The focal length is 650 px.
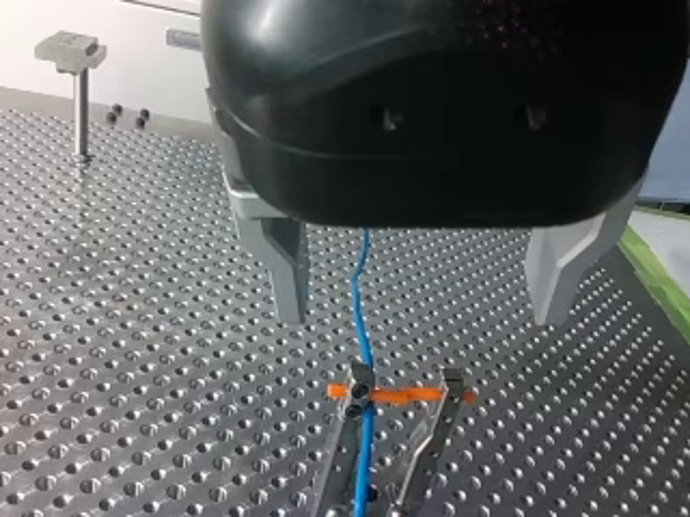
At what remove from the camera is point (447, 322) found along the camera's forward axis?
510 millimetres

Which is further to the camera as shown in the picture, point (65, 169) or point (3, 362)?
point (65, 169)

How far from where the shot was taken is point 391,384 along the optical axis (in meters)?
0.431

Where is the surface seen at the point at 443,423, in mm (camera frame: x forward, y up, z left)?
(173, -44, -26)

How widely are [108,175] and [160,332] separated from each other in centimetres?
24.2

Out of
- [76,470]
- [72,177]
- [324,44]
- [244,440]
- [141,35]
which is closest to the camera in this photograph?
[324,44]

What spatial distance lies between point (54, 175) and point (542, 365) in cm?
44.2

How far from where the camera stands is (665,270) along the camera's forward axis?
0.680 metres

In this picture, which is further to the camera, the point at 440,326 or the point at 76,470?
the point at 440,326

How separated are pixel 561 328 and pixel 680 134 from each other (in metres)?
0.622

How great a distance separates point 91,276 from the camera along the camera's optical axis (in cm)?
46.8

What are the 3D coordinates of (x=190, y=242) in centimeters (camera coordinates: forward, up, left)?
(53.6, 1.3, 12.4)

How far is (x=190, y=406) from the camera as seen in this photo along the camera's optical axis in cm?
37.9

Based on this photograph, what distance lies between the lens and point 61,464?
1.067 feet

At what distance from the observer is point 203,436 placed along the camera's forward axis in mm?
357

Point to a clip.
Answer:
(397, 395)

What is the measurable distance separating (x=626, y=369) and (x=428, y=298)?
16.3 centimetres

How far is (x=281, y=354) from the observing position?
0.432 m
